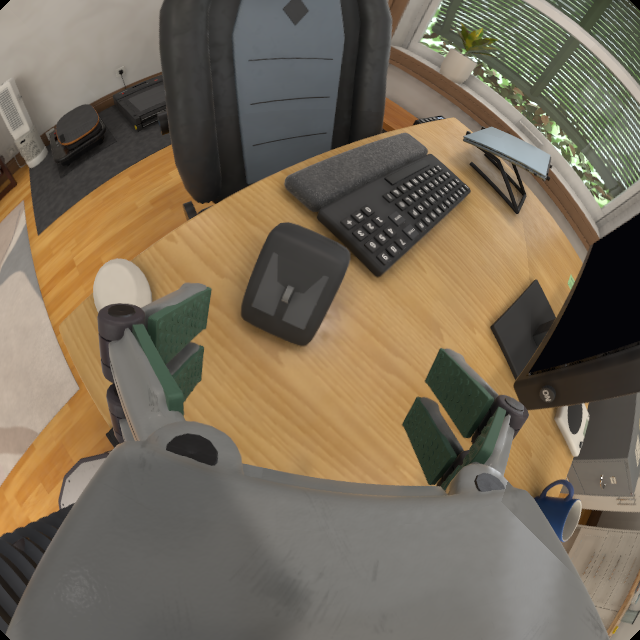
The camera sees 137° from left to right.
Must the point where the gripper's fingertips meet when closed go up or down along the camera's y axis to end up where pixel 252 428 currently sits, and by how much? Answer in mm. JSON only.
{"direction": "down", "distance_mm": 93}

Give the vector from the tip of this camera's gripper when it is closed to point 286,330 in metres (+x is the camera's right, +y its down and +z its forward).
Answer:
(-0.034, -0.011, 0.152)

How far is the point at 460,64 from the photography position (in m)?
0.679

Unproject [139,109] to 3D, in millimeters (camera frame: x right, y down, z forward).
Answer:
(-1268, -1479, 1163)

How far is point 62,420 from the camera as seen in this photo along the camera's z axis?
70.8 cm

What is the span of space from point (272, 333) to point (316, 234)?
11.6 centimetres

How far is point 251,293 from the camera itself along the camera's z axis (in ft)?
0.866

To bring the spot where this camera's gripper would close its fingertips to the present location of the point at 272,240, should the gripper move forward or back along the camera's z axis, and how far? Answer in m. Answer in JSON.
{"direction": "forward", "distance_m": 0.118}

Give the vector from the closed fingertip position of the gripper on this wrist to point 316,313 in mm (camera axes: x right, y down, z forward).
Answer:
(-3, -29, 139)

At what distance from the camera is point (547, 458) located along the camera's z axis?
341 mm

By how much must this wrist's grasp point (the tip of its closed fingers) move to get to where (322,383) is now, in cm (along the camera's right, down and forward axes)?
(0.4, 4.9, 17.0)

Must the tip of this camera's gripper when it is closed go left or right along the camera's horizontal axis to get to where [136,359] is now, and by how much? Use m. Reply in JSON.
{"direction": "left", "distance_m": 0.041}

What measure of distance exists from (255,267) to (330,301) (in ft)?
0.267

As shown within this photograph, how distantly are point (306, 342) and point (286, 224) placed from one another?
127 mm

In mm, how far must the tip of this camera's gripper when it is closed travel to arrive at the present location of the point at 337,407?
183

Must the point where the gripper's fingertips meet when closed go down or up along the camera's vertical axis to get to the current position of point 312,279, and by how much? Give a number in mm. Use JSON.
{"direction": "up", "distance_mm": 61}

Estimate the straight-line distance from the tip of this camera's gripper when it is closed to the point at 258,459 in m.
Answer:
0.191

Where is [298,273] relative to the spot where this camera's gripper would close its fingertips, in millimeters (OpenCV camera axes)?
(-19, -66, 125)

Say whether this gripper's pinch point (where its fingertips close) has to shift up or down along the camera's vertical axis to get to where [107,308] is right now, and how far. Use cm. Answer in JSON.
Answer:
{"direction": "up", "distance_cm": 2.6}

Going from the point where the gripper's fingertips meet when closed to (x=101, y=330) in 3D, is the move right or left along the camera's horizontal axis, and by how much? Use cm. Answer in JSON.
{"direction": "left", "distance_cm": 6.2}
